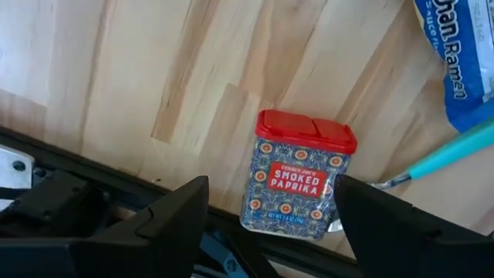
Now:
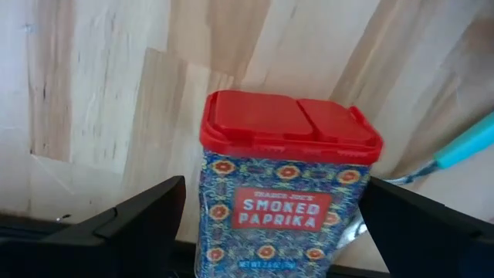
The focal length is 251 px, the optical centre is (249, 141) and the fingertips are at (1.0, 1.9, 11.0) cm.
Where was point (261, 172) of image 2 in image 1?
[286, 153]
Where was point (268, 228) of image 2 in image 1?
[288, 192]
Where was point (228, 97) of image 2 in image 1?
[271, 113]
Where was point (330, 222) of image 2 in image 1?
[326, 191]
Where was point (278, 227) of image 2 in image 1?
[294, 191]
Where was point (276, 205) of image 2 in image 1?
[294, 176]
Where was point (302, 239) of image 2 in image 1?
[308, 202]
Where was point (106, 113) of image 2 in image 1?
[197, 117]
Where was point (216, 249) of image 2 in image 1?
[256, 201]
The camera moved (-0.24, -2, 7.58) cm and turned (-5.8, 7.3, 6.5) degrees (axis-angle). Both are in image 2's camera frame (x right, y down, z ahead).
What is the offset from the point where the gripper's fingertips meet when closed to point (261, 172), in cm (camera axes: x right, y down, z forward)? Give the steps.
Match in image 1: (286, 153)
Lens distortion: small
Corrected for the turn = (286, 153) rotated by (5.8, -7.3, -6.5) degrees = (253, 125)
Shift in y = 125 - 172 = -47 px
Pixels from centre = 125 - 141 = -16 px
Depth = (focal length * move down - pixels from centre * move ahead) / shift = (251 * (-2) - (-16) * 7.58) / (-47) = (-502 - (-121.28)) / (-47) = -380.72 / (-47) = 8.1 cm
Right of the camera = (x - centre x) * depth / focal length = (261 - 249) * 8.1 / 251 = 0.4 cm
Down from the camera = (y - centre y) * depth / focal length = (172 - 141) * 8.1 / 251 = 1.0 cm
From the fingertips = (right, down, depth) - fingertips = (0.4, 1.0, 8.1) - (1.0, 1.9, 11.0) = (-0.6, -0.9, -2.9) cm
Would the fingertips close on that exact spot? no
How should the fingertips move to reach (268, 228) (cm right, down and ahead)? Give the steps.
Match in image 1: (288, 192)
Lens distortion: small
Corrected for the turn = (288, 192) rotated by (5.8, -7.3, -6.5) degrees = (259, 163)
Shift in y = 163 - 228 = -65 px
Pixels from centre = 163 - 141 = 22 px
Depth = (focal length * move down - pixels from centre * move ahead) / shift = (251 * (-2) - 22 * 7.58) / (-65) = (-502 - 166.76) / (-65) = -668.76 / (-65) = 10.3 cm
Right of the camera = (x - centre x) * depth / focal length = (268 - 249) * 10.3 / 251 = 0.8 cm
Down from the camera = (y - centre y) * depth / focal length = (228 - 141) * 10.3 / 251 = 3.6 cm
From the fingertips = (right, down, depth) - fingertips = (0.8, 3.6, 10.3) - (1.0, 1.9, 11.0) = (-0.2, 1.7, -0.7) cm
Would the fingertips close on that exact spot? maybe
